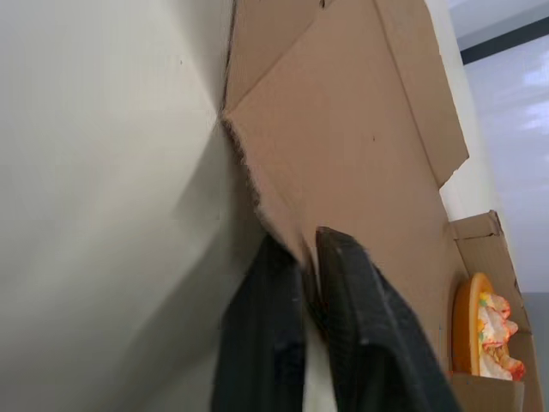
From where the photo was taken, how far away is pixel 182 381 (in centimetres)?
7.1

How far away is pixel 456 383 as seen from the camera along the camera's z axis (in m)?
0.194

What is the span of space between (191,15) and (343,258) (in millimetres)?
72

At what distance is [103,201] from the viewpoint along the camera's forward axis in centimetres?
6.5

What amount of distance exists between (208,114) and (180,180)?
2.0 cm

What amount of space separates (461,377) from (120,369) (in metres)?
0.203

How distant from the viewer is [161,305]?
0.231 ft

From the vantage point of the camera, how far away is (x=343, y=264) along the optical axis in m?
0.072

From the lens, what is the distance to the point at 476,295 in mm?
253

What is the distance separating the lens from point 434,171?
269mm

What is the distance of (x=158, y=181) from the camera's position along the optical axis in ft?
0.240

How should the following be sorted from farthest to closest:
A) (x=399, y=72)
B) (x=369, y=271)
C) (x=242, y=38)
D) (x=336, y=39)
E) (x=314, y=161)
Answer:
(x=399, y=72), (x=336, y=39), (x=314, y=161), (x=242, y=38), (x=369, y=271)

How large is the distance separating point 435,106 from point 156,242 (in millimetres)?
247

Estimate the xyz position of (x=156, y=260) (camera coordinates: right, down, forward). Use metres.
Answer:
(-0.025, 0.011, 0.071)

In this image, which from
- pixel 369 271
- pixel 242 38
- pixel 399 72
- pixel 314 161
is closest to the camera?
pixel 369 271

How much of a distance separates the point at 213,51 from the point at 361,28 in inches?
5.16

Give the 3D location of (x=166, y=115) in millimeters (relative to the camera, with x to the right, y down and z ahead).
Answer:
(-25, -21, 77)

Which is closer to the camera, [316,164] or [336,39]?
[316,164]

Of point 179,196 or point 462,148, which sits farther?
point 462,148

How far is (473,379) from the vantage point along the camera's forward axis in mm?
193

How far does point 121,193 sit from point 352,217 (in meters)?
0.096

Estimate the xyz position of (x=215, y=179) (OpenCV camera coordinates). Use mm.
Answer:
(-15, -7, 85)
